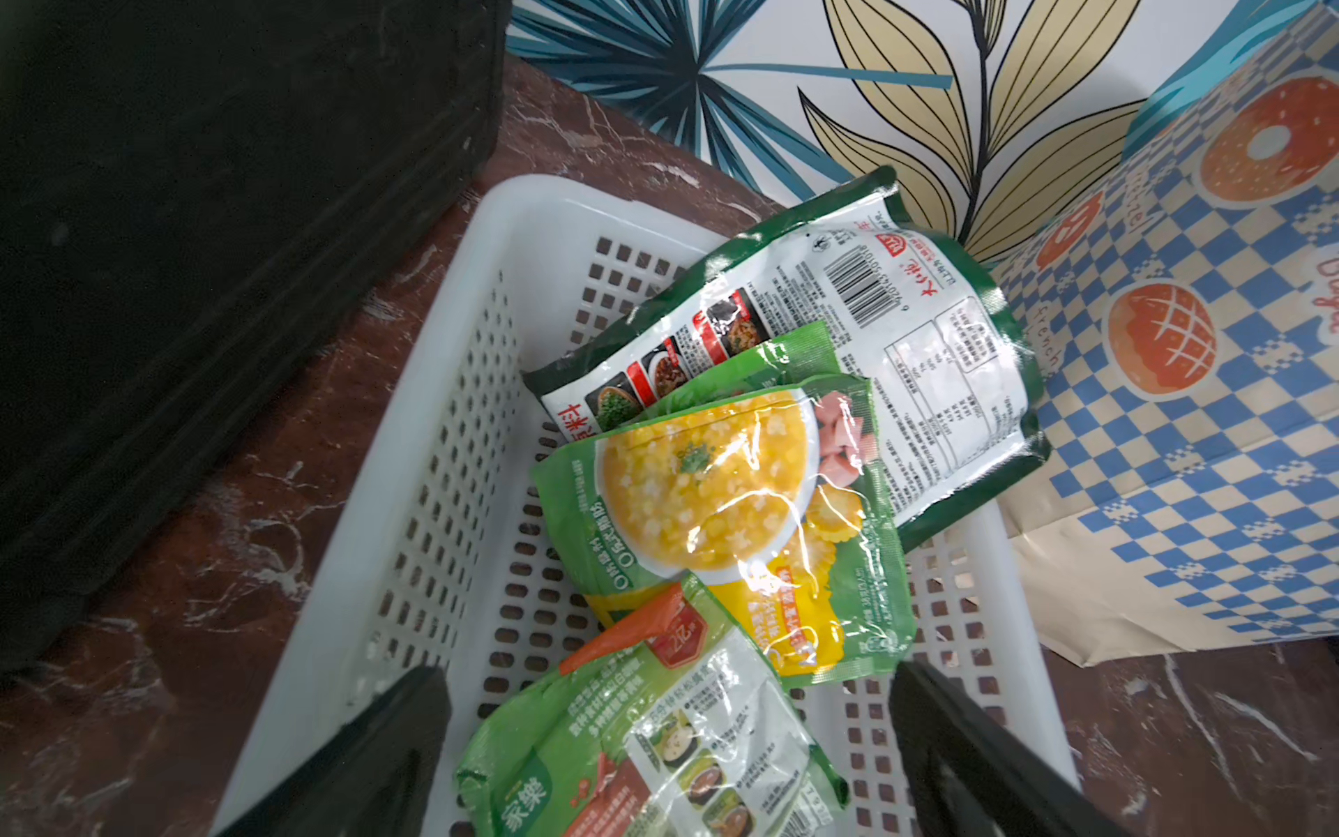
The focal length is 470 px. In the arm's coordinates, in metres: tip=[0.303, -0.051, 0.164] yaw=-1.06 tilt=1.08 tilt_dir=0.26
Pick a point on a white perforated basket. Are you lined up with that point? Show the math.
White perforated basket: at (443, 585)
Where the gripper would land if lowered straight down: (544, 703)
Offset right in the picture: about -0.047 m
Offset up in the picture: about 0.035 m
Picture right, in the arm's axes = (cos(yaw), sin(yaw)) = (cos(-1.06), sin(-1.06)) = (0.489, -0.872)
Picture up, in the arm's axes = (-sin(yaw), cos(yaw)) = (0.872, 0.489)
Move = offset right * picture right + offset up * picture up = -0.047 * (0.489, -0.872) + 0.035 * (0.872, 0.489) = (0.008, 0.058) m
Target = tip + move = (0.303, -0.051) + (0.008, 0.058) = (0.311, 0.007) m
Distance to move = sqrt(0.008^2 + 0.058^2) = 0.059 m
Lined up (within 0.02 m)? 0.059 >= 0.02, so no
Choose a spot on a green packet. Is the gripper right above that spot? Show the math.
Green packet: at (741, 489)
Where the gripper would land if lowered straight down: (544, 703)
Offset right in the picture: about 0.064 m
Offset up in the picture: about 0.075 m
Picture right, in the arm's axes = (cos(yaw), sin(yaw)) = (cos(-1.06), sin(-1.06)) = (0.489, -0.872)
Picture up, in the arm's axes = (-sin(yaw), cos(yaw)) = (0.872, 0.489)
Move = offset right * picture right + offset up * picture up = 0.064 * (0.489, -0.872) + 0.075 * (0.872, 0.489) = (0.097, -0.019) m
Target = tip + move = (0.303, -0.051) + (0.097, -0.019) = (0.400, -0.070) m
Distance to move = sqrt(0.097^2 + (-0.019)^2) = 0.099 m
Lined up (within 0.02 m)? 0.099 >= 0.02, so no
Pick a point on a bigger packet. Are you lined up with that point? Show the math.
Bigger packet: at (839, 263)
Where the gripper would land if lowered straight down: (544, 703)
Offset right in the picture: about 0.092 m
Offset up in the picture: about 0.166 m
Picture right, in the arm's axes = (cos(yaw), sin(yaw)) = (cos(-1.06), sin(-1.06)) = (0.489, -0.872)
Picture up, in the arm's axes = (-sin(yaw), cos(yaw)) = (0.872, 0.489)
Move = offset right * picture right + offset up * picture up = 0.092 * (0.489, -0.872) + 0.166 * (0.872, 0.489) = (0.190, 0.001) m
Target = tip + move = (0.303, -0.051) + (0.190, 0.001) = (0.493, -0.050) m
Distance to move = sqrt(0.190^2 + 0.001^2) = 0.190 m
Lined up (within 0.02 m)? 0.190 >= 0.02, so no
